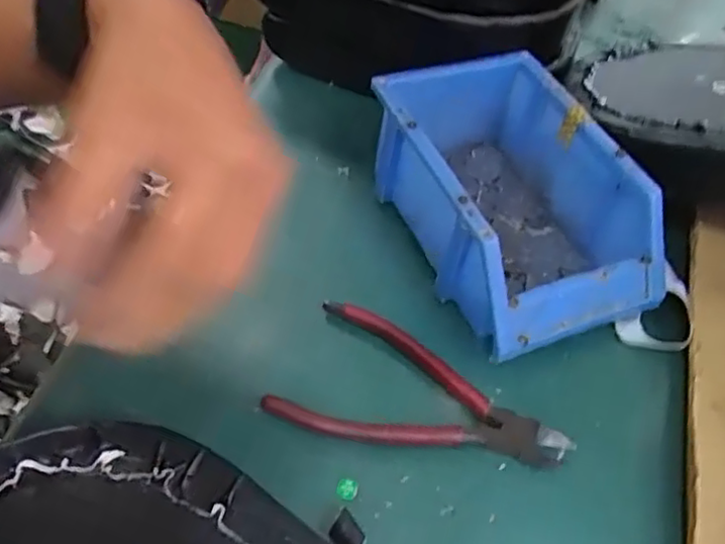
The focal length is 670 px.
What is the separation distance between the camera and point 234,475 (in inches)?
10.87

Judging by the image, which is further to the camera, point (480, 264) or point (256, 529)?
point (480, 264)

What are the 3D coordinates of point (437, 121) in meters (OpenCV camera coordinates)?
(0.051, -0.102, 0.455)

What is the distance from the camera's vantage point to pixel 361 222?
1.429 ft

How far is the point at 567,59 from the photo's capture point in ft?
1.689

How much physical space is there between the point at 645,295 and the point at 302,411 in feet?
0.676

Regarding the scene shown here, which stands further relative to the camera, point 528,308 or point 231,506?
point 528,308

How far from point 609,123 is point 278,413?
27.1 centimetres

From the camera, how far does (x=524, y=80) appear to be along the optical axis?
0.436 m

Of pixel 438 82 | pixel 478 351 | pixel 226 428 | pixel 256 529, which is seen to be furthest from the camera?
pixel 438 82

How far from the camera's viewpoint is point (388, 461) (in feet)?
1.092

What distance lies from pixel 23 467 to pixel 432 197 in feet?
0.793

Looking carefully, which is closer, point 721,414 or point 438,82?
point 721,414

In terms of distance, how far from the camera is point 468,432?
1.126 feet

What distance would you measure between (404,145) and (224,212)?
0.647 ft

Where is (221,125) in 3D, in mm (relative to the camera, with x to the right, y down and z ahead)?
(-47, -48, 221)

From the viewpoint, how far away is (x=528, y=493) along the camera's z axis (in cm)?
33.2

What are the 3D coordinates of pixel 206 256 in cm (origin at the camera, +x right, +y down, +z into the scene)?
(-5.2, -0.5, 22.2)

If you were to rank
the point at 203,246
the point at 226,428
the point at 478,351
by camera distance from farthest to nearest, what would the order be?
the point at 478,351 > the point at 226,428 > the point at 203,246

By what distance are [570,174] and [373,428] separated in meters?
0.209

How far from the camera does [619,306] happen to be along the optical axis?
37.6 centimetres

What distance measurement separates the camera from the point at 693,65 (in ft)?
1.596

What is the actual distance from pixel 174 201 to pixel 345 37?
0.288m
